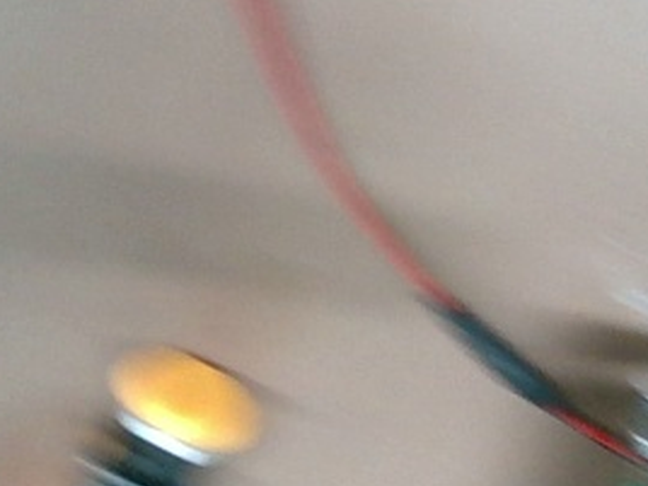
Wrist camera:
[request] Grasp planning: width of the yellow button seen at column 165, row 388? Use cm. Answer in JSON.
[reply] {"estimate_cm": 3.0}
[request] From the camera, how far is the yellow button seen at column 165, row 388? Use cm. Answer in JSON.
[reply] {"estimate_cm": 31.6}
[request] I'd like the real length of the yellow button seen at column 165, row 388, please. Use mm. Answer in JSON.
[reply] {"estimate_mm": 58}
